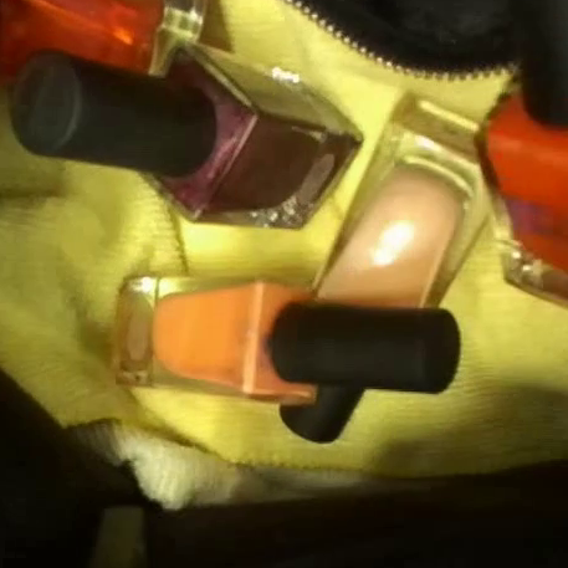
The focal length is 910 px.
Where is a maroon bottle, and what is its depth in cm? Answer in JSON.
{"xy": [223, 131], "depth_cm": 17.3}
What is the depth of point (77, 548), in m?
0.201
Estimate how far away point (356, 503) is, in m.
0.204
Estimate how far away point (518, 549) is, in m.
0.172
